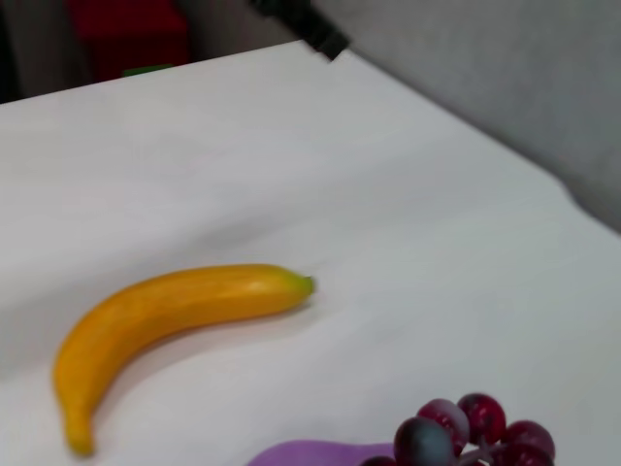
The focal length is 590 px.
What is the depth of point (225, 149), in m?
0.585
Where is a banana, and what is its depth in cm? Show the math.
Location: (167, 305)
Edges: (60, 404), (253, 265)
Size in the image = √((253 − 60)² + (404 − 265)²) = 238 px
True size ≈ 14.6 cm
Distance = focal length × true size / size in the image = 590 × 14.6 / 238 = 36.2 cm
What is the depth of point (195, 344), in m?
0.405
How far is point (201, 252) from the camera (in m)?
0.472
